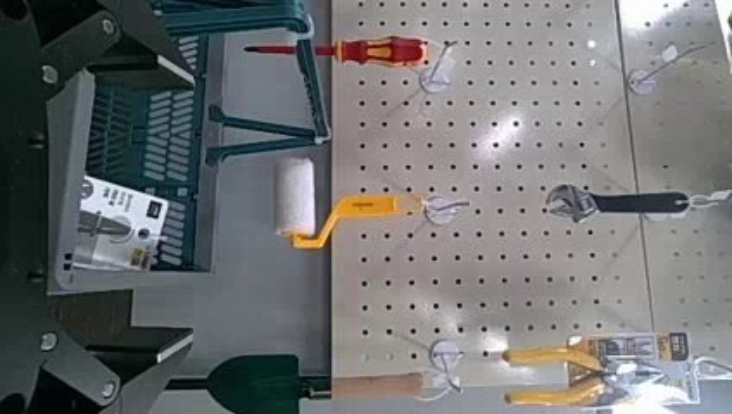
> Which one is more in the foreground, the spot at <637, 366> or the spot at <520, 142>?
the spot at <637, 366>
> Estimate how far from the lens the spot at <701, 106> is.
50.0 cm
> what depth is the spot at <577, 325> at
45.7 cm
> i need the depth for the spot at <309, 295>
47.9 cm
